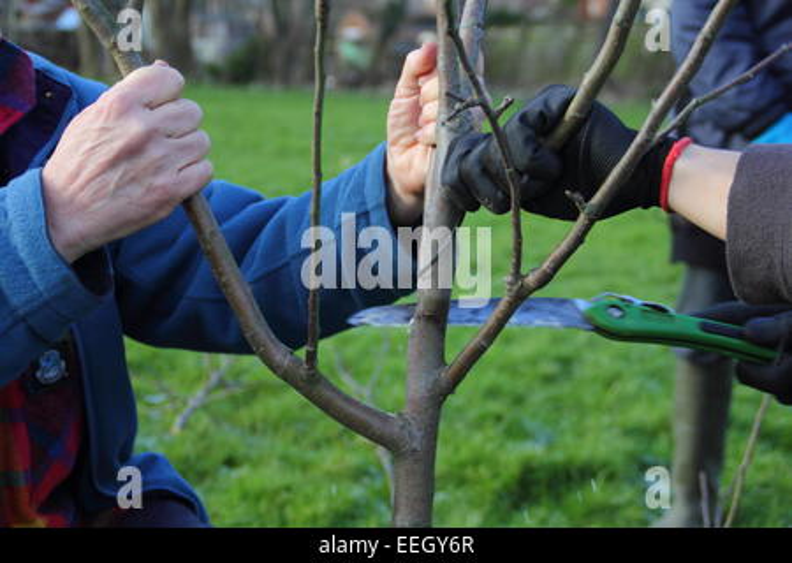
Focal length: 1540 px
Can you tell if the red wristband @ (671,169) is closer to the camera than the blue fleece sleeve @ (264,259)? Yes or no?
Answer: yes
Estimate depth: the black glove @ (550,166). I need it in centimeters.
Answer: about 120.5cm
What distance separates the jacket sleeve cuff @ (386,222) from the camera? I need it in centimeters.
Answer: about 137.5cm
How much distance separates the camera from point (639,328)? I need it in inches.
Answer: about 51.3in
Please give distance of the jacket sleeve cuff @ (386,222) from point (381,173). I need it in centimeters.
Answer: about 4.7cm
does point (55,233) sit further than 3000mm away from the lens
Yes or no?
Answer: no
